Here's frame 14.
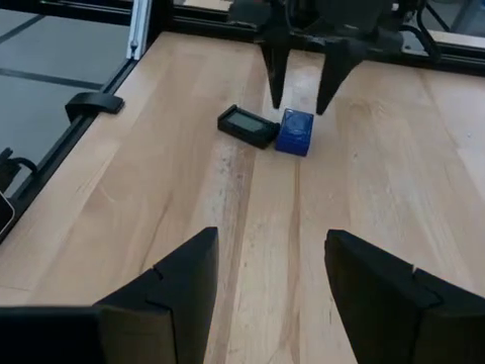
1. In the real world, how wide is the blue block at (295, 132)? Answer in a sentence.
I'd say 3.3 cm.
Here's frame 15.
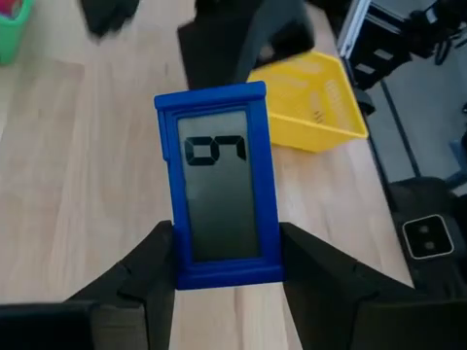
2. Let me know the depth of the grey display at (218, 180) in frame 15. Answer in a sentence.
I'd estimate 10.1 cm.
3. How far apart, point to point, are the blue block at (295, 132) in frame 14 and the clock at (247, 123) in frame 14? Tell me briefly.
5.3 cm
